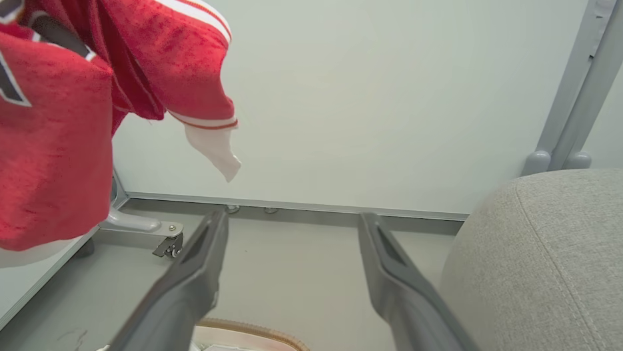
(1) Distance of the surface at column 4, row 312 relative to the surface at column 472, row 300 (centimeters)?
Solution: 74.1cm
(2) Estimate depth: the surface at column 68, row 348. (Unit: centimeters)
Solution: 54.5cm
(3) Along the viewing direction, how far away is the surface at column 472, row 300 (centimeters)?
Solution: 35.6cm
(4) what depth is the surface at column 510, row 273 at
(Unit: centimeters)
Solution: 31.4cm
